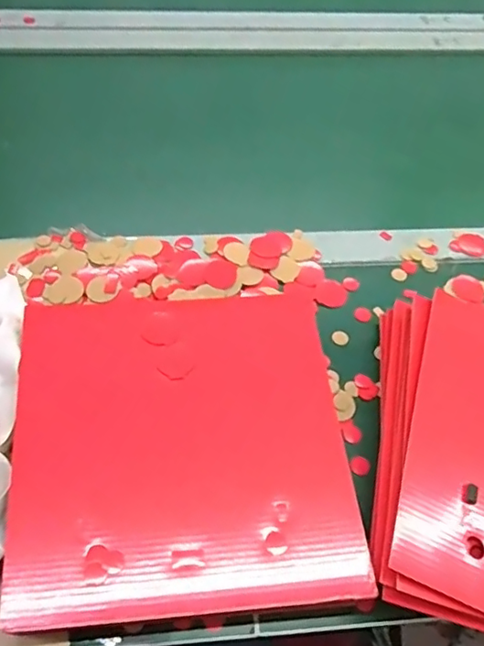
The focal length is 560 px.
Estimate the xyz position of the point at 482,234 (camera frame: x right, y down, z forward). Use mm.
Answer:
(235, -86, 571)

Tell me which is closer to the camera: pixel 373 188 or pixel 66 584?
pixel 66 584

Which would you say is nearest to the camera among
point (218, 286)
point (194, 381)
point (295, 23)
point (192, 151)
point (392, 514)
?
point (392, 514)

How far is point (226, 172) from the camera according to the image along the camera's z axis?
3.256 ft

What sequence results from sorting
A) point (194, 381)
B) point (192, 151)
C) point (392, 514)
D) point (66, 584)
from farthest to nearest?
point (192, 151), point (194, 381), point (392, 514), point (66, 584)

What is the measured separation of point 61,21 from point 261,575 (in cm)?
70.5

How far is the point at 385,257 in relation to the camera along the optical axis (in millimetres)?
542

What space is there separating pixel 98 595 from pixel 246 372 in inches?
6.88

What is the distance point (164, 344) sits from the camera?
412mm

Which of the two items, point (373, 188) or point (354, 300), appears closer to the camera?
point (354, 300)

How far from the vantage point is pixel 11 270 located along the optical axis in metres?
0.479

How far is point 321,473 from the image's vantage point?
37.6cm

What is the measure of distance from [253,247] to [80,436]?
244mm

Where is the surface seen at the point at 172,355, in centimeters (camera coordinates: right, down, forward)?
(-5.2, 2.5, 40.7)

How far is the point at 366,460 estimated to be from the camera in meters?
0.420

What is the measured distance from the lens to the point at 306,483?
0.375 meters

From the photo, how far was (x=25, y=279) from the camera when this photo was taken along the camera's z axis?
0.475 m

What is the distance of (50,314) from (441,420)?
0.293 metres

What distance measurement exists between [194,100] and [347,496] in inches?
28.51

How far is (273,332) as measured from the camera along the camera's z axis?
1.354 ft

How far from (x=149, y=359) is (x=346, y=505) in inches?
6.69

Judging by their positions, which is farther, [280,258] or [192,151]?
[192,151]

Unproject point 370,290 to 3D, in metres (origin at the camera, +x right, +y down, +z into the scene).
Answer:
(0.115, -0.028, 0.516)
